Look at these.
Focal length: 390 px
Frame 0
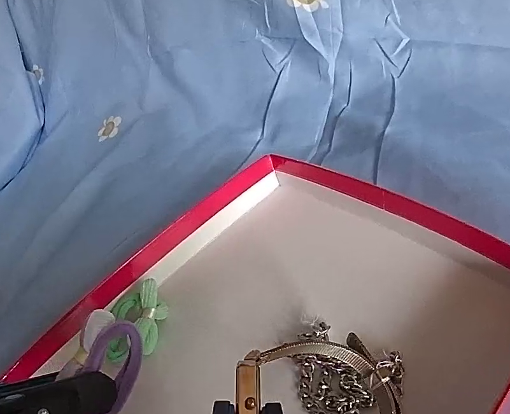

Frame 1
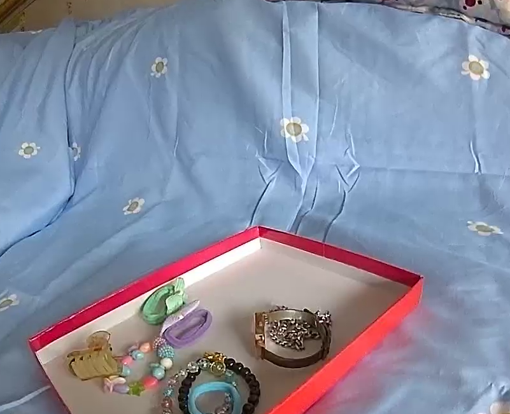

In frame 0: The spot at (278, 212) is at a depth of 27 centimeters.
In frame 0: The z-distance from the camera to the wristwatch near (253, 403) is 11 centimeters.
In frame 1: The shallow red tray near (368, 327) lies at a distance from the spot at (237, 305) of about 14 centimeters.
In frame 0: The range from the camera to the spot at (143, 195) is 37 centimeters.
